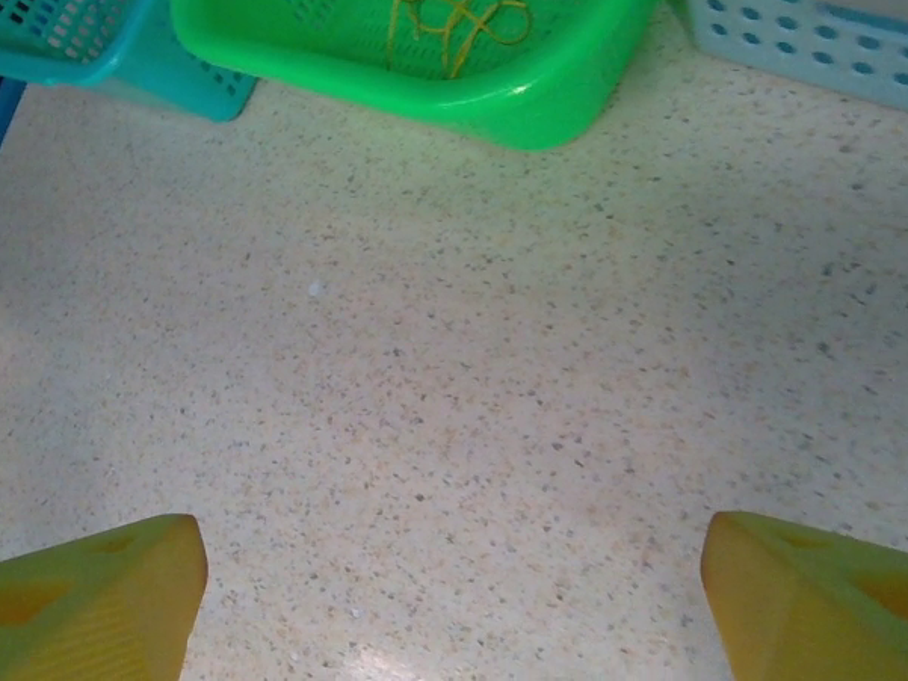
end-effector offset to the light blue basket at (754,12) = right by 119 millimeters / up by 80 millimeters / forward by 191 millimeters
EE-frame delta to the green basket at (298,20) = left by 94 millimeters / up by 81 millimeters / forward by 345 millimeters
